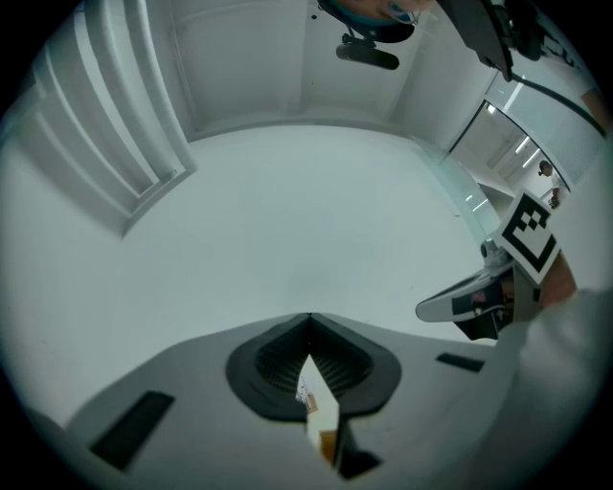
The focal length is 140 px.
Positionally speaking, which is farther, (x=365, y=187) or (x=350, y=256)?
(x=365, y=187)

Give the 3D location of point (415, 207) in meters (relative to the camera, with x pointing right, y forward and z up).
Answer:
(0.575, 0.656, 0.204)

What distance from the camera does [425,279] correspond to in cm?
50.5

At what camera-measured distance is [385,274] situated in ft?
1.665

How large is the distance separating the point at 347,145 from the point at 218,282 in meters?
1.026

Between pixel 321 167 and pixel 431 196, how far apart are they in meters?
0.708

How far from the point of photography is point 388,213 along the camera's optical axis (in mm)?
618

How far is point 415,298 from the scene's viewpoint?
475mm

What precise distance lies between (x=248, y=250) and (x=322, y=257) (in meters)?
0.269

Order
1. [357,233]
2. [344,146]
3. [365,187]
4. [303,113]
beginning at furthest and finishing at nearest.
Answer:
[303,113] > [344,146] > [365,187] > [357,233]

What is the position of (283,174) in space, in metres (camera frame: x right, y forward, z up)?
(-0.115, 0.659, 0.345)

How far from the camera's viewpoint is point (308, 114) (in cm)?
122.7

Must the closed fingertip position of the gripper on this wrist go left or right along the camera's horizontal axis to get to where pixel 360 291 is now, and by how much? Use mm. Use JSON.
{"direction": "right", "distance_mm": 179}

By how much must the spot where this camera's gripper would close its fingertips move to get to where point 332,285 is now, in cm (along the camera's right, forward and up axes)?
(7.9, 37.4, -8.6)

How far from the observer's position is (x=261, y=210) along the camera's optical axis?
0.570 m

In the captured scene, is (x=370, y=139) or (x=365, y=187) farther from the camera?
(x=370, y=139)

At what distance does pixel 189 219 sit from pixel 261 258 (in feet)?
1.264

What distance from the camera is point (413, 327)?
1.413 feet

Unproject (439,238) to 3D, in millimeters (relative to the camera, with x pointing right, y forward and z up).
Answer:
(680, 595, 34)

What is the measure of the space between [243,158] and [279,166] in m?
0.220

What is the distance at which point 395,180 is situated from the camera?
2.358 feet

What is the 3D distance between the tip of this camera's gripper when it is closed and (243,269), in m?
0.434

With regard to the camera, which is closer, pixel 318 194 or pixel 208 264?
pixel 208 264

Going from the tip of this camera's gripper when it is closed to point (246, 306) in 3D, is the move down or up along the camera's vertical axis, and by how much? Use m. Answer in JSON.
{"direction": "down", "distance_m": 0.149}

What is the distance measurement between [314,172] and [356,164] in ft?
0.888

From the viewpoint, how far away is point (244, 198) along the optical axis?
585 mm

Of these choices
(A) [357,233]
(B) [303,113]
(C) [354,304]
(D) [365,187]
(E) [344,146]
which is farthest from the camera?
(B) [303,113]
